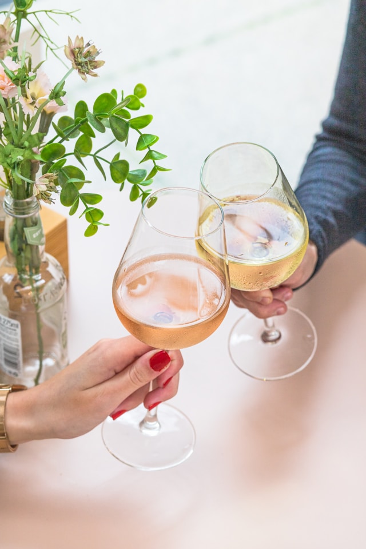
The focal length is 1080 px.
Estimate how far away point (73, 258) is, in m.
1.026
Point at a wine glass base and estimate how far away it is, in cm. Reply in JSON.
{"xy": [152, 443], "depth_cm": 90.5}
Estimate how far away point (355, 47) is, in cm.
109.2
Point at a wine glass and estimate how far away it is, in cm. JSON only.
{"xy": [168, 310], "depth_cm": 77.7}
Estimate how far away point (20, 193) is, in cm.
80.1
